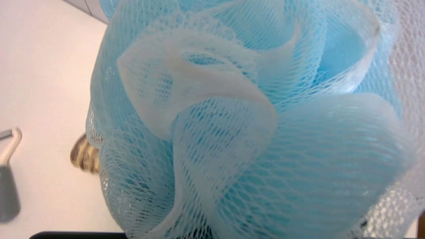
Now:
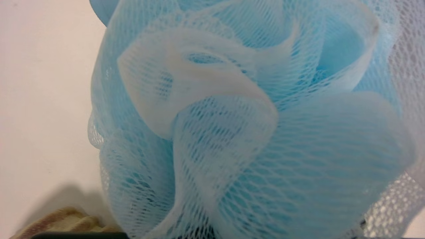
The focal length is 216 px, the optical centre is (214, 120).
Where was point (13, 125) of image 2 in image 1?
[66, 115]
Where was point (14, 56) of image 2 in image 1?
[61, 90]
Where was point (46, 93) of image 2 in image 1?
[76, 101]
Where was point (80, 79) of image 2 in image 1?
[88, 93]
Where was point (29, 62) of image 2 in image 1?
[67, 91]
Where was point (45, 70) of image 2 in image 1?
[74, 93]
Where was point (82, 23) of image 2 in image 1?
[85, 72]
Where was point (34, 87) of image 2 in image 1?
[71, 100]
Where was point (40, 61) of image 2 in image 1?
[71, 90]
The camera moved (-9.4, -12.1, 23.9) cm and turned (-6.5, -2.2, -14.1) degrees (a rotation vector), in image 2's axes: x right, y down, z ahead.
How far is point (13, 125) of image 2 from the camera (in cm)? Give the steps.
In image 1: (66, 115)
Lens distortion: small
Without the rotation = (66, 115) rotated by (6.5, 2.2, 14.1) degrees = (84, 56)
Shift in x = 84 - 13 = 71 px
Pixels from centre = 84 - 214 = -130 px
Depth = (focal length * move right - pixels from centre * move ahead) / shift = (216 * (-9.4) - (-130) * 23.9) / 71 = (-2030.4 - (-3107)) / 71 = 1076.6 / 71 = 15.2 cm
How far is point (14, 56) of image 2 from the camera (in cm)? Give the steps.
In image 1: (61, 90)
Lens distortion: small
Without the rotation = (61, 90) rotated by (6.5, 2.2, 14.1) degrees = (83, 30)
Shift in x = 83 - 14 = 69 px
Pixels from centre = 83 - 214 = -131 px
Depth = (focal length * move right - pixels from centre * move ahead) / shift = (216 * (-9.4) - (-131) * 23.9) / 69 = (-2030.4 - (-3130.9)) / 69 = 1100.5 / 69 = 15.9 cm
